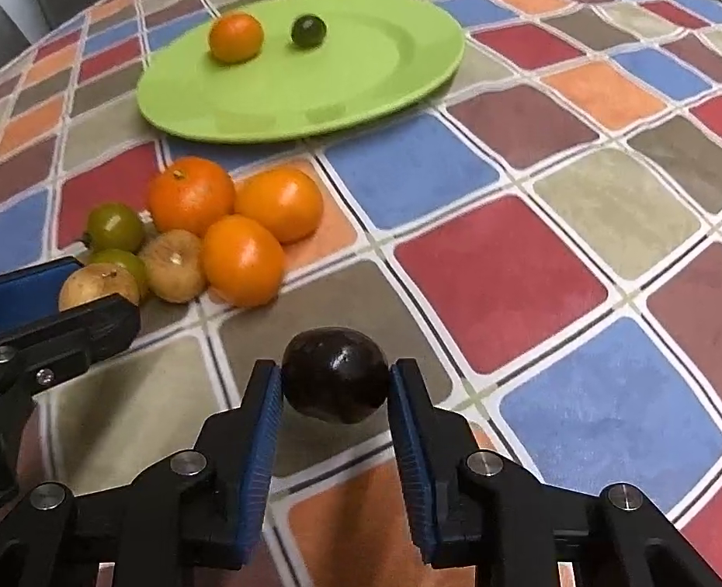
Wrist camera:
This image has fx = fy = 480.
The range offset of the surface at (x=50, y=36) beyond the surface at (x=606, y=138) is 24.6 centimeters.
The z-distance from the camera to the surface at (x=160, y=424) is 15.7 centimeters.
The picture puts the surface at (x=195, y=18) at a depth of 40.1 centimeters.
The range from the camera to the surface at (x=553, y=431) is 14.5 centimeters.
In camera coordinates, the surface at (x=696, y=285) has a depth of 17.0 centimeters.
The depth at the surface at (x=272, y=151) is 24.3 centimeters.
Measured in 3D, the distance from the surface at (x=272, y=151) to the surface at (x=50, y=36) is 51.4 centimeters.
